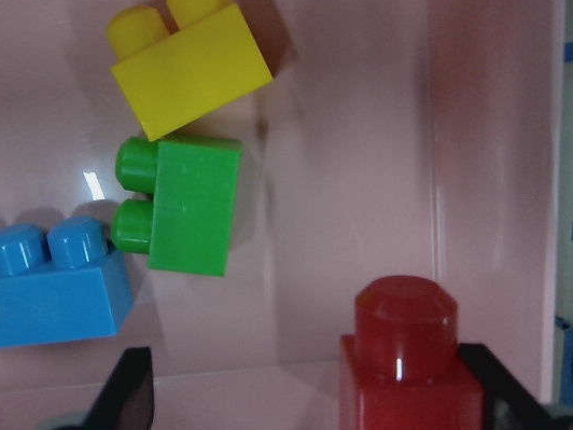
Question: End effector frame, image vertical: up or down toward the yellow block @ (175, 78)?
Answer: Up.

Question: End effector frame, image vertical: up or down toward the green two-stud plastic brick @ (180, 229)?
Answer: Up.

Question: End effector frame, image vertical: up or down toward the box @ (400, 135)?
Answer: Up.

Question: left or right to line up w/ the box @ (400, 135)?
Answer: Right.

